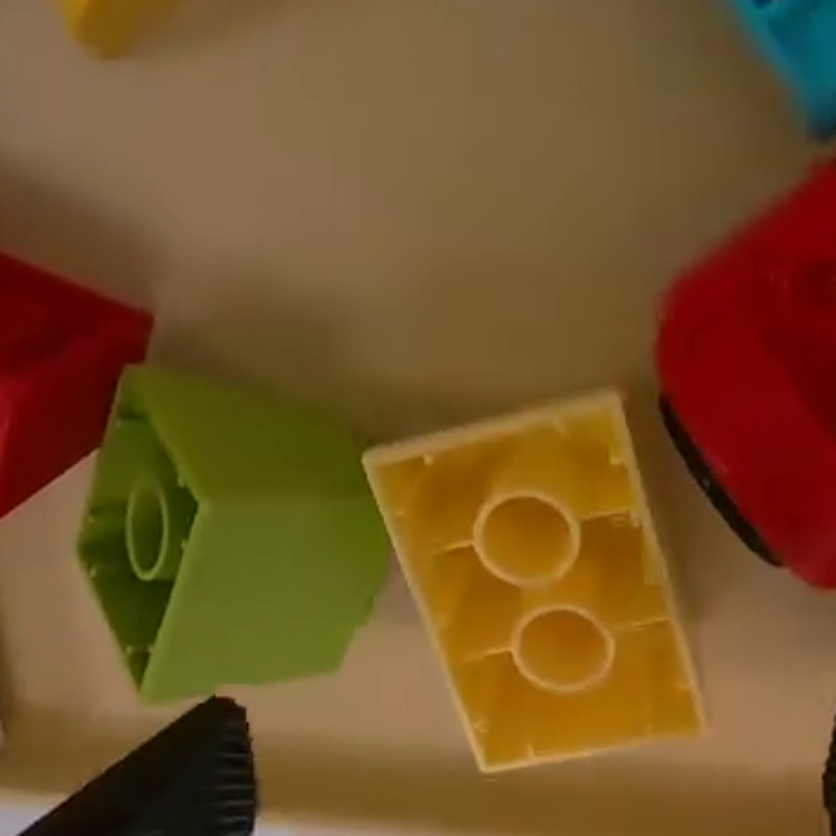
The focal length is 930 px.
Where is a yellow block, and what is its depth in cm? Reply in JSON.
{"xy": [515, 517], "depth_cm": 11.9}
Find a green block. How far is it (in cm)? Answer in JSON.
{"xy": [230, 548], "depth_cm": 11.2}
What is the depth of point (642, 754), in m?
0.150
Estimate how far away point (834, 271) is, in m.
0.103
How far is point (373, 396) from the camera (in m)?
0.136
